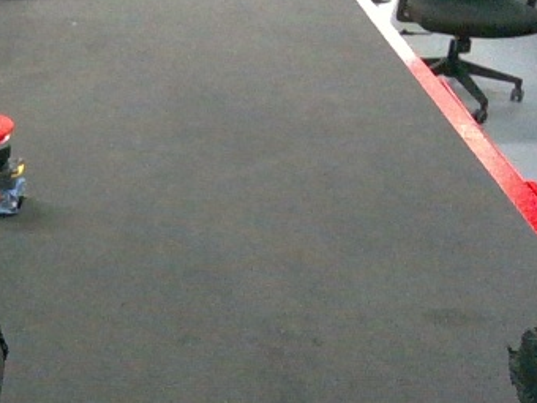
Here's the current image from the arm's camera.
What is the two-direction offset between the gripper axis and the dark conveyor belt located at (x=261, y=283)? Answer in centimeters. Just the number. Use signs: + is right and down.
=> (3.3, 21.3)
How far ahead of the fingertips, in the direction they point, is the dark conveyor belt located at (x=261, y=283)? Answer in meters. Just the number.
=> 0.292
